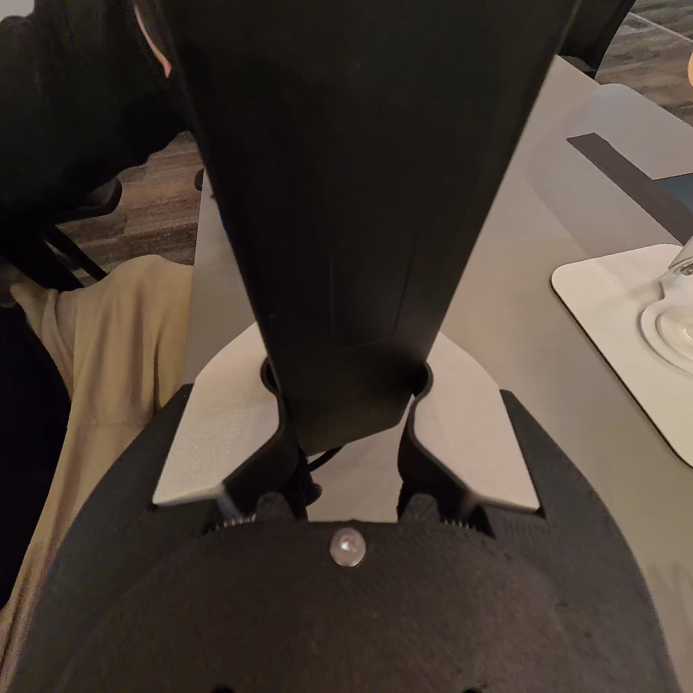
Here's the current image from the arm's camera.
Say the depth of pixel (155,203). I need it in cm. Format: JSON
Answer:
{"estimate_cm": 160.6}
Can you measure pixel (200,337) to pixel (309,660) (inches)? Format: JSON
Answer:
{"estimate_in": 12.9}
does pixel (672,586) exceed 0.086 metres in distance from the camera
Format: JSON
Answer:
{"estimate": true}
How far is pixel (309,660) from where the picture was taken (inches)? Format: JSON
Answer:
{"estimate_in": 1.5}
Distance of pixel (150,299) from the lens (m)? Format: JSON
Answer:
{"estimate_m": 0.360}
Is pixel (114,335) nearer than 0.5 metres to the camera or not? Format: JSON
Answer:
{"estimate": true}
